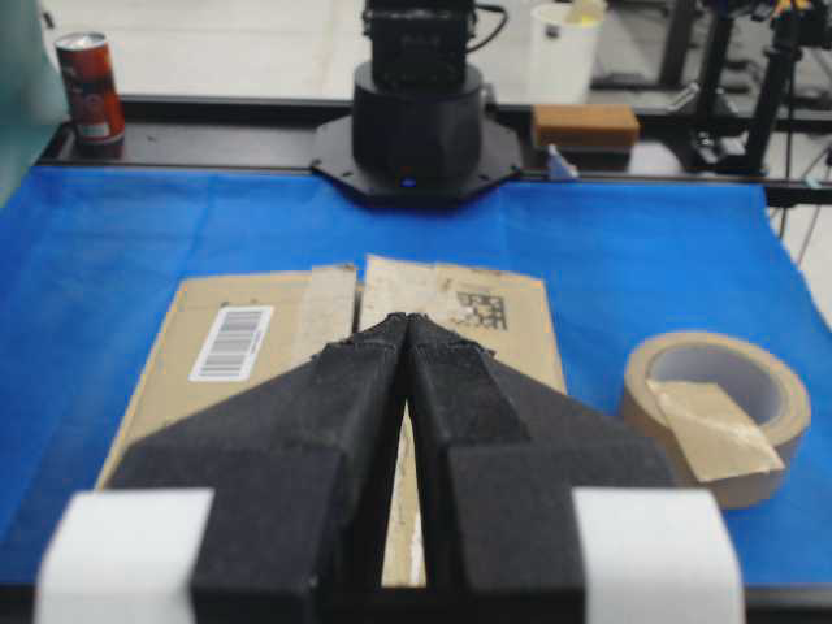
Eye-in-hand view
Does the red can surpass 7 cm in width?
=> no
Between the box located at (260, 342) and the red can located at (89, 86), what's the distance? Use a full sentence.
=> From the box to the red can it is 61.2 cm.
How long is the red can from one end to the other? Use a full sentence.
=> At full length, the red can measures close to 12.0 cm.
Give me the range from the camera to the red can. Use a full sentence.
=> The range from the camera to the red can is 89.3 cm.
